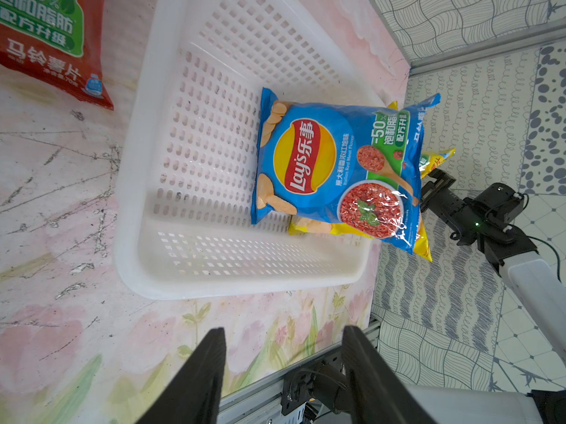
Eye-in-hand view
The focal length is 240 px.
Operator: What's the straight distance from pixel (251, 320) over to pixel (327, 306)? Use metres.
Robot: 0.205 m or so.
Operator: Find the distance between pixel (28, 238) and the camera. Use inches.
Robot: Around 7.7 in.
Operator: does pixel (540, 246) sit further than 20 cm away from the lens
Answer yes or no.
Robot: yes
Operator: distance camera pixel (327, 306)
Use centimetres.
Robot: Around 51.9 cm.
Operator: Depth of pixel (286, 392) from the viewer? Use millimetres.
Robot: I'd say 440 mm.
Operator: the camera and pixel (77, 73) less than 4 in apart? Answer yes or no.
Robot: no
